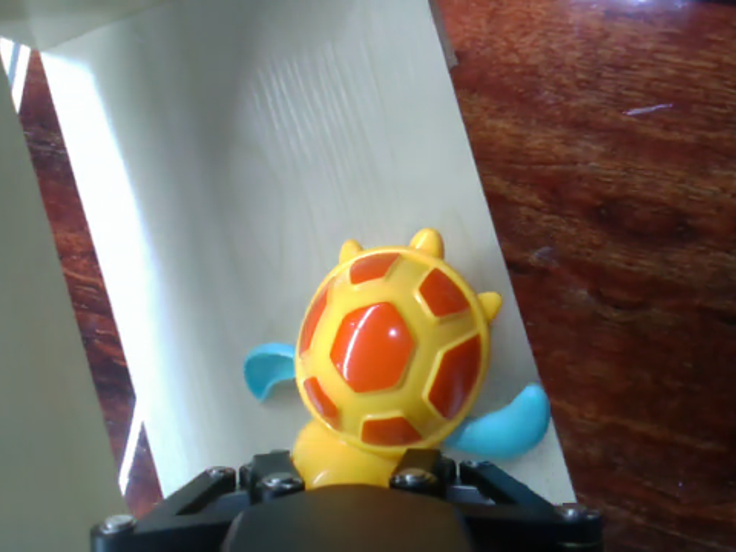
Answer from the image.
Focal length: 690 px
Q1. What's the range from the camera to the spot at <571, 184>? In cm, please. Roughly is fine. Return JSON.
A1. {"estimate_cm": 51}

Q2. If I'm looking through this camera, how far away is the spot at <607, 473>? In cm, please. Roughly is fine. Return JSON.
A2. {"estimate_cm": 51}

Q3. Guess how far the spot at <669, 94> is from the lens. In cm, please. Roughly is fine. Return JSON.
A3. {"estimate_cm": 49}

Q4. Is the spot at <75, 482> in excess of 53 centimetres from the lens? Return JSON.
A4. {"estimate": false}

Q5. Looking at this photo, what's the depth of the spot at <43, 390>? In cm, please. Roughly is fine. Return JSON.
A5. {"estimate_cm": 24}

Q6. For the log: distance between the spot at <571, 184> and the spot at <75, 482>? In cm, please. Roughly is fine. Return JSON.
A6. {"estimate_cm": 39}

